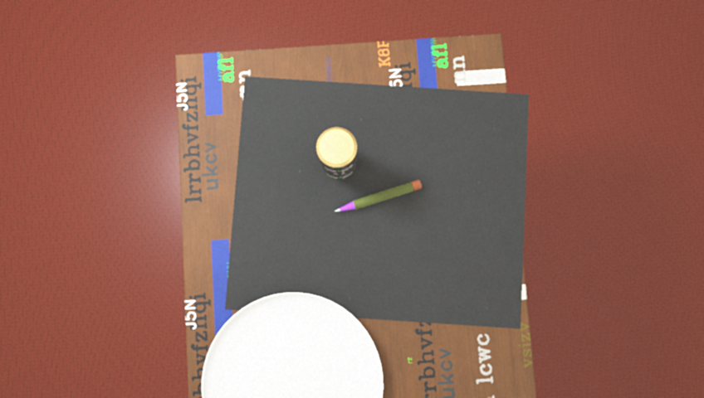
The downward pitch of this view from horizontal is 84 deg.
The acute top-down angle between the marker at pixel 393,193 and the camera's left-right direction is 18 deg.
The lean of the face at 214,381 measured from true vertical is 70 deg.
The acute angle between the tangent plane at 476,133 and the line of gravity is 90 deg.
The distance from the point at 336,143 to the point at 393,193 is 15.6 centimetres.
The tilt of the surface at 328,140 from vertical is 90 deg.
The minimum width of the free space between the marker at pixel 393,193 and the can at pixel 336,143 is 3.6 centimetres.
